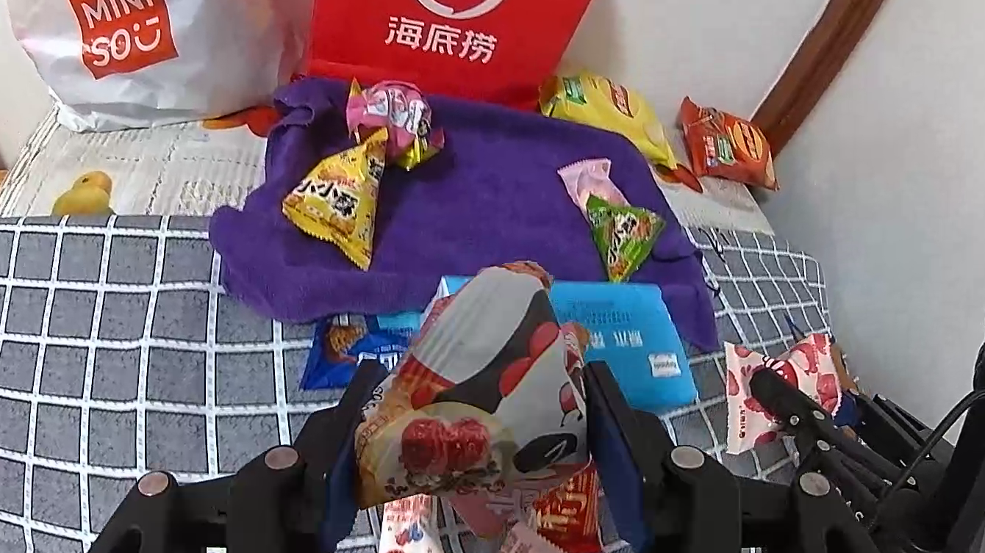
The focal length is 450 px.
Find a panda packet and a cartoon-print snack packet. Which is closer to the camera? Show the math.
Panda packet: pixel (480, 410), depth ~ 8.7 cm
Cartoon-print snack packet: pixel (806, 367), depth ~ 19.8 cm
Depths: 8.7 < 19.8
Closer: panda packet
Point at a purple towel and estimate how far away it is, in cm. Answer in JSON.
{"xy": [488, 201], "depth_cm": 37.3}
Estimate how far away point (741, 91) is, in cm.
60.7
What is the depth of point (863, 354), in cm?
47.2
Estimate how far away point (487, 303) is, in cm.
10.1
